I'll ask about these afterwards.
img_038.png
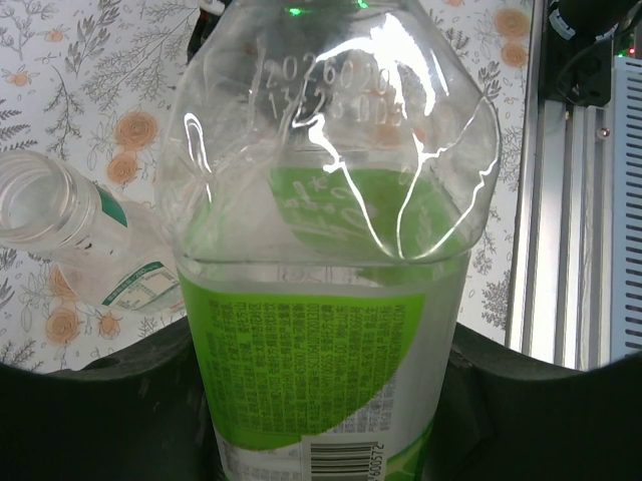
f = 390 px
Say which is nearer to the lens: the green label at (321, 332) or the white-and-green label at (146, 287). The green label.
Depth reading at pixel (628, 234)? 37 cm.
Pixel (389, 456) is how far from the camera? 8 cm.
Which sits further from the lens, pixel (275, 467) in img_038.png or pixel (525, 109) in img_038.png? Pixel (525, 109) in img_038.png.
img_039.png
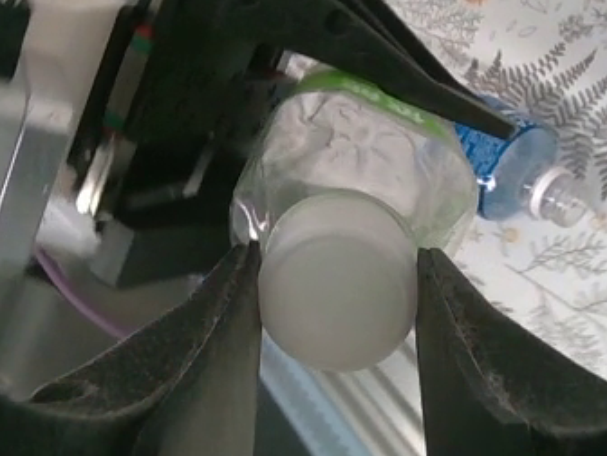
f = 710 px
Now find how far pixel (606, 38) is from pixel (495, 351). 37 cm.
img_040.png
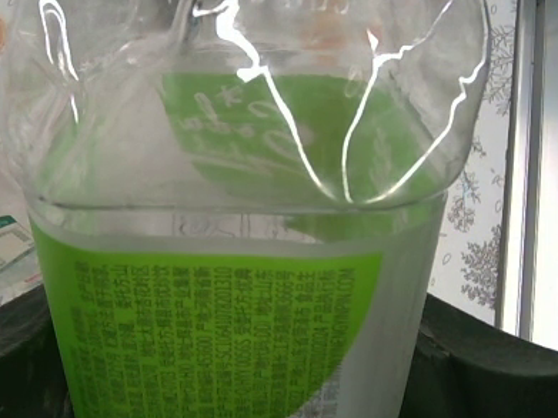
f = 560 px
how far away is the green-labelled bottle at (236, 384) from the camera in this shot 7 cm.
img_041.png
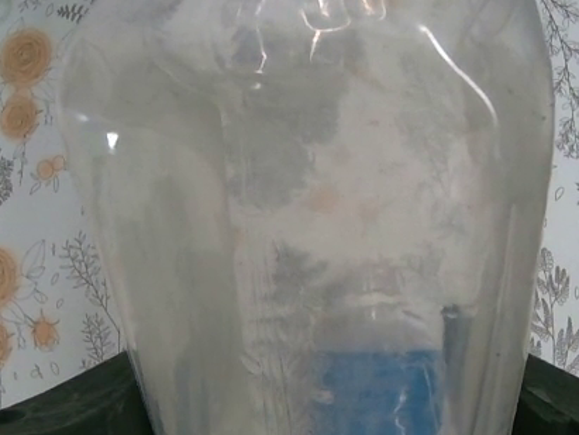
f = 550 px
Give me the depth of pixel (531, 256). 29 cm.
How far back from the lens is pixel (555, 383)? 9 cm.
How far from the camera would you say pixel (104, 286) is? 34 cm.
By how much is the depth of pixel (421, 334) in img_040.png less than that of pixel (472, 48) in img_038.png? 33 cm.
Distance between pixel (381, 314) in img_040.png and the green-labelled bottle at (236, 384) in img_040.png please 2 cm.
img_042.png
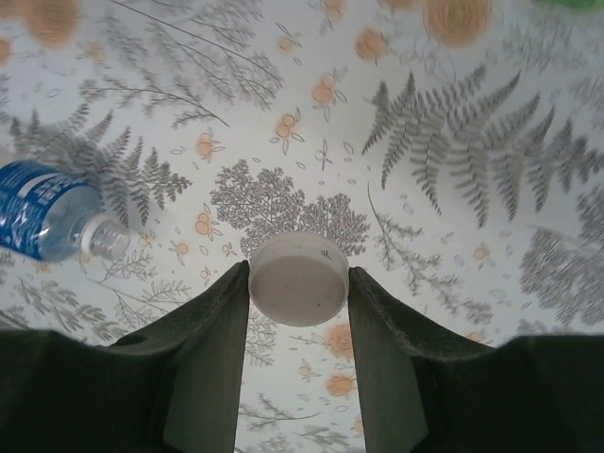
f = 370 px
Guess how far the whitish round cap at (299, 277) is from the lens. 14 cm.
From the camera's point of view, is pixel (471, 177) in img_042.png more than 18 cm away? Yes.
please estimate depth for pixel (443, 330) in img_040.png 9 cm.
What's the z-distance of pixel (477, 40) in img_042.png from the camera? 24 cm.
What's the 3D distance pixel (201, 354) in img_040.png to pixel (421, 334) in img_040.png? 4 cm.
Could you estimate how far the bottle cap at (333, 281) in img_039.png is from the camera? 14 cm.
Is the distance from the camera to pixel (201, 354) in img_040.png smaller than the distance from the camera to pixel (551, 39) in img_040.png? Yes.
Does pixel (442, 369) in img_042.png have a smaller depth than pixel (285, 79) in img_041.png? Yes.
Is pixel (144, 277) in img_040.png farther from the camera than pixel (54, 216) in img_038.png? No.
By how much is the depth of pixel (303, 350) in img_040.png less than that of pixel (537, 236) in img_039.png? 36 cm.
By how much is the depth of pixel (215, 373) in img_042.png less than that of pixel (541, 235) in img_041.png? 20 cm.
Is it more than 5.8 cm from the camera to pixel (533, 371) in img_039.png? Yes.
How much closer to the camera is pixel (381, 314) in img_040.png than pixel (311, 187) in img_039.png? 10 cm.
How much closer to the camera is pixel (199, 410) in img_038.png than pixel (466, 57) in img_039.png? 39 cm.
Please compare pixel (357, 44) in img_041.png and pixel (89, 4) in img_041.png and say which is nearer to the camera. Pixel (357, 44) in img_041.png.
